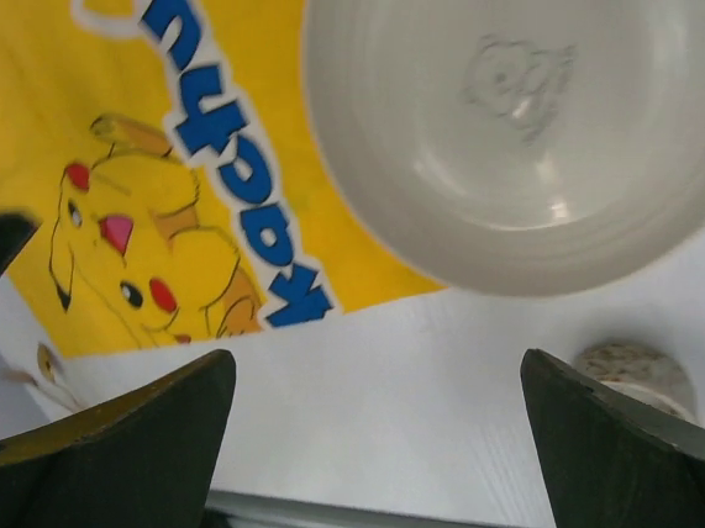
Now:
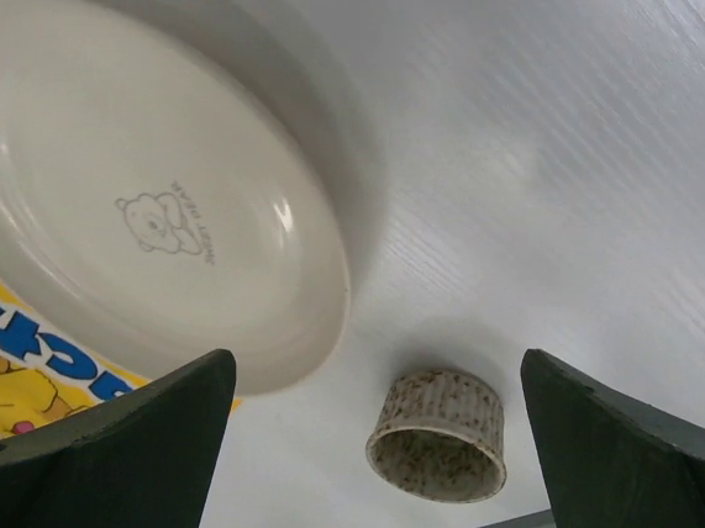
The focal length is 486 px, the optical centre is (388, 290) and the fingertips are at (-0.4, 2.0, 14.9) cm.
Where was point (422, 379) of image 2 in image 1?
[646, 354]
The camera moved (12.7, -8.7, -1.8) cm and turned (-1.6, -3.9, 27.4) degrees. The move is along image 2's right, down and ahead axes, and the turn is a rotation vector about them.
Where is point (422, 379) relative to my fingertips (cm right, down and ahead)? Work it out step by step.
Same point in image 1: (646, 354)
Lens distortion: small
Without the rotation = (646, 354) rotated by (1.6, 3.9, -27.4) degrees = (686, 204)
Parallax in x = 686 - 422 = 264 px
Pixels from centre = 686 - 388 = 298 px
Depth = (focal length * move right - pixels from centre * move ahead) / parallax = (486 * 12.7 - 298 * (-1.8)) / 264 = (6172.2 - (-536.4)) / 264 = 6708.6 / 264 = 25.4 cm
Right of the camera = (x - centre x) * depth / focal length = (422 - 388) * 25.4 / 486 = 1.8 cm
Down from the camera = (y - centre y) * depth / focal length = (379 - 290) * 25.4 / 486 = 4.7 cm
Offset = (right, down, depth) - fingertips = (1.8, 4.7, 25.4) - (-0.4, 2.0, 14.9) = (2.2, 2.7, 10.5) cm
Is that point where the fingertips would close? no
